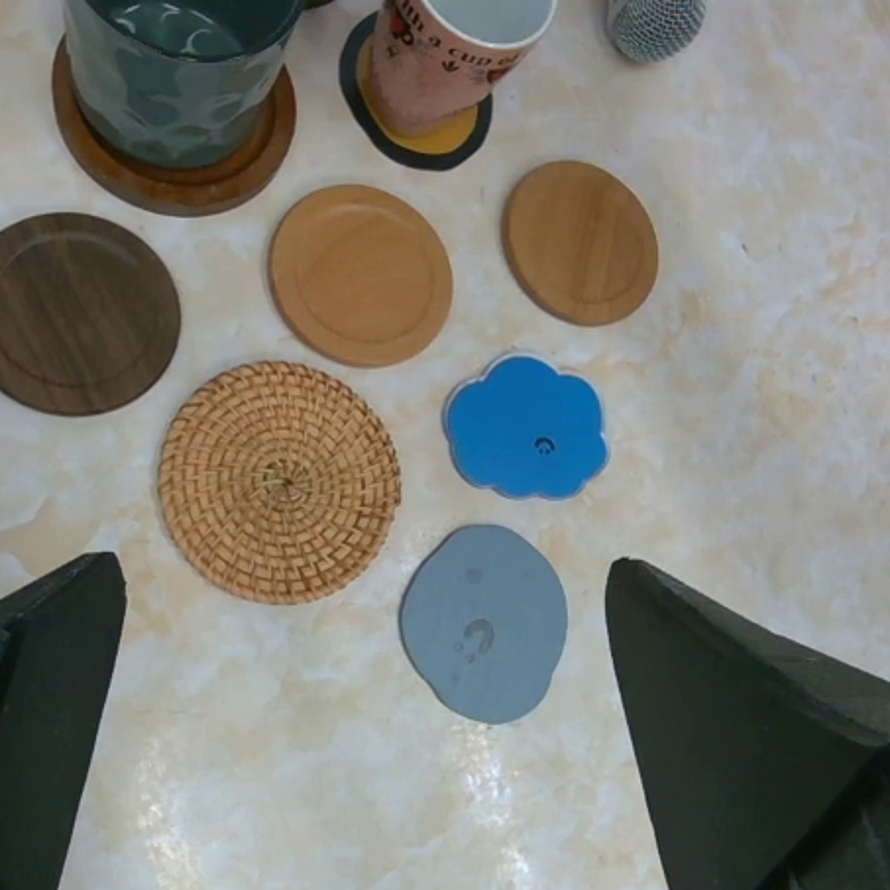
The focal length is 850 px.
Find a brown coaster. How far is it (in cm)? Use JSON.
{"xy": [278, 466], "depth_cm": 37.4}
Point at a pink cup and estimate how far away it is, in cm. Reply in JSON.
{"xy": [450, 44], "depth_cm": 34.3}
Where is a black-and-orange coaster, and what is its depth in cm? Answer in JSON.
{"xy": [433, 152], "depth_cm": 42.9}
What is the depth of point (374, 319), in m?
0.400
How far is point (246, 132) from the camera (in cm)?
37.6
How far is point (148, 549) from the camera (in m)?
0.357
